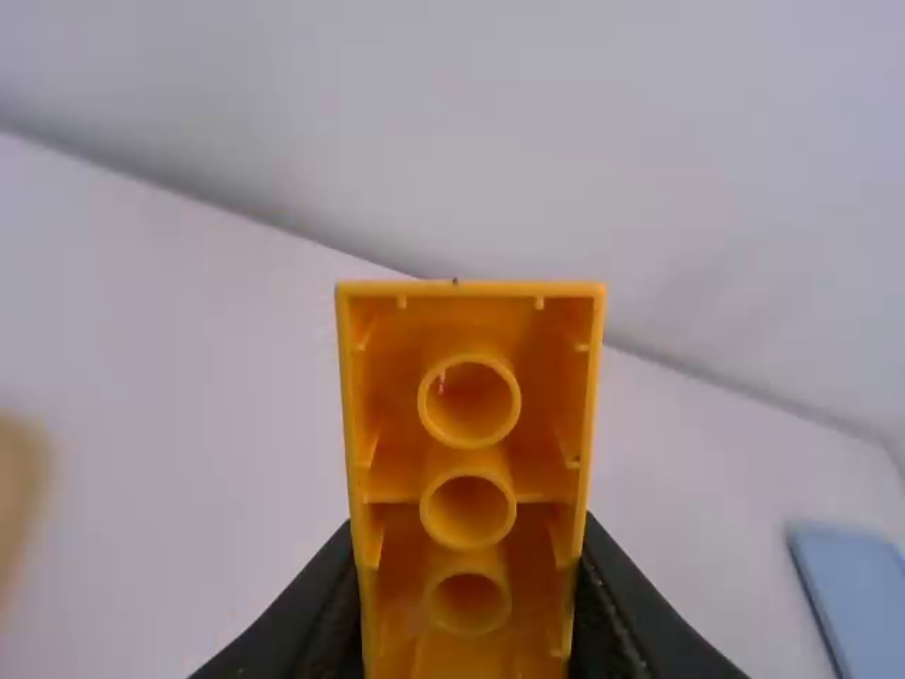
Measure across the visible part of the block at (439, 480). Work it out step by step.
Actual size ≈ 3.1 cm
Edge pixels: (348, 480), (588, 480)
Size in pixels = 588 - 348 = 240 px
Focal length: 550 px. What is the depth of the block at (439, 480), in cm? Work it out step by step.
Distance = focal length × actual size / size in pixels = 550 × 3.1 / 240 = 7.1 cm
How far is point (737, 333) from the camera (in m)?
0.644
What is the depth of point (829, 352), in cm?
69.3
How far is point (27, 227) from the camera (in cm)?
33.6
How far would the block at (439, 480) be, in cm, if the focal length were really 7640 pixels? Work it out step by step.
Distance = focal length × actual size / size in pixels = 7640 × 3.1 / 240 = 98.7 cm
